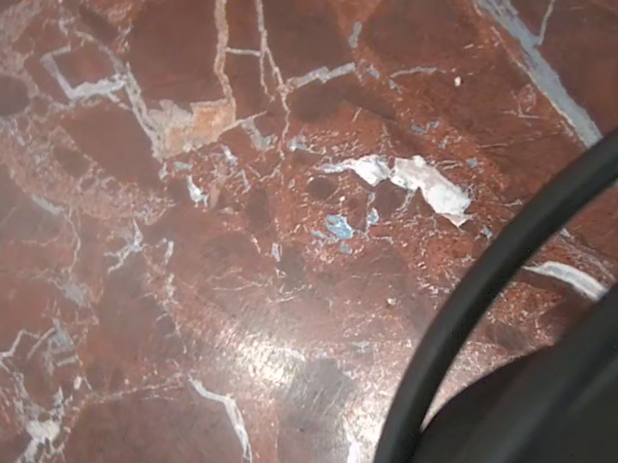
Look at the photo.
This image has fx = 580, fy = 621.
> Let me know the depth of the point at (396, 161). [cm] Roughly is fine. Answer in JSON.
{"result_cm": 21}
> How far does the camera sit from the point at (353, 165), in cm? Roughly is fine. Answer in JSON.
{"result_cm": 21}
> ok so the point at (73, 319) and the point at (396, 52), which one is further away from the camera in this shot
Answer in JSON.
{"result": "point at (73, 319)"}
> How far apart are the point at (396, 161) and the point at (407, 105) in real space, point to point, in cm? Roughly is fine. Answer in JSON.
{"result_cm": 2}
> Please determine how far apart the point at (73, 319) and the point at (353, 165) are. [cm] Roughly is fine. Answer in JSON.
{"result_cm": 13}
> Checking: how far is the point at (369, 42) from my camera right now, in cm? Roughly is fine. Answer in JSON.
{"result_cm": 21}
